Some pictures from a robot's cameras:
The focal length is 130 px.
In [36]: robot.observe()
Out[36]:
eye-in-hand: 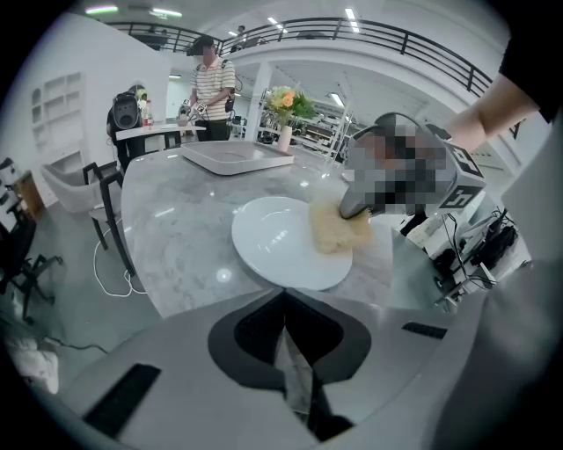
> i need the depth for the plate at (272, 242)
0.151 m.
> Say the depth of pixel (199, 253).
0.116 m.
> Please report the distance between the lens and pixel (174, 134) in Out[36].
0.796 m.
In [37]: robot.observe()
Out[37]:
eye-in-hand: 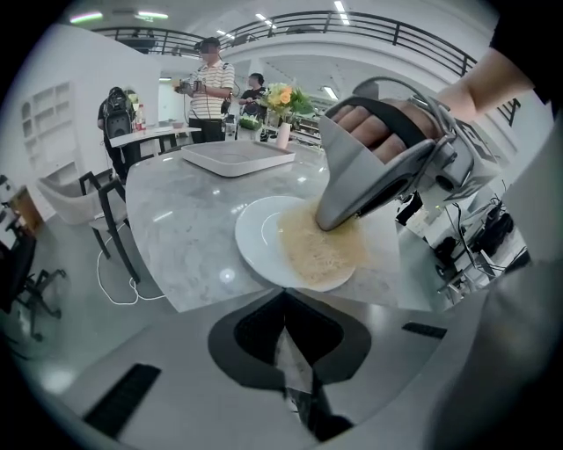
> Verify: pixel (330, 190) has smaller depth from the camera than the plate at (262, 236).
Yes.
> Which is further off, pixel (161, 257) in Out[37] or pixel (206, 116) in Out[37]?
Pixel (206, 116) in Out[37].
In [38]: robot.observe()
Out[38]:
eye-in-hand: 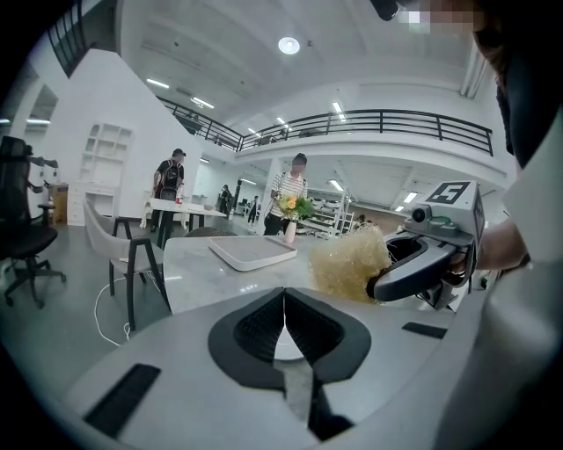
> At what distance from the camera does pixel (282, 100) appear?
2.936 m.
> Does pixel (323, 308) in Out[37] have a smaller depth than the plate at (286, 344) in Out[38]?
Yes.
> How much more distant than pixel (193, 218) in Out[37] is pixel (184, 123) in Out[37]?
0.683 m.
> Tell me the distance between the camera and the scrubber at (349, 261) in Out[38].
0.100 m.
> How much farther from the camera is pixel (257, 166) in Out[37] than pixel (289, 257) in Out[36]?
0.161 m.
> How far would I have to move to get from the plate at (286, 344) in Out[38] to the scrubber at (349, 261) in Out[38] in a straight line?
0.166 m.
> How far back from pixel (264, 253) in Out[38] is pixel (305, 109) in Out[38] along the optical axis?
2.497 m.
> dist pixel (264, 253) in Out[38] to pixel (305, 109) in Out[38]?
4.228 m.
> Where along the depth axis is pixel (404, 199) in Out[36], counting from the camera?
0.143 m.
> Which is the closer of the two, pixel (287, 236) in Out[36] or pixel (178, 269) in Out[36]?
Pixel (178, 269) in Out[36].
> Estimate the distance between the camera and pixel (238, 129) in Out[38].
4.668 m.
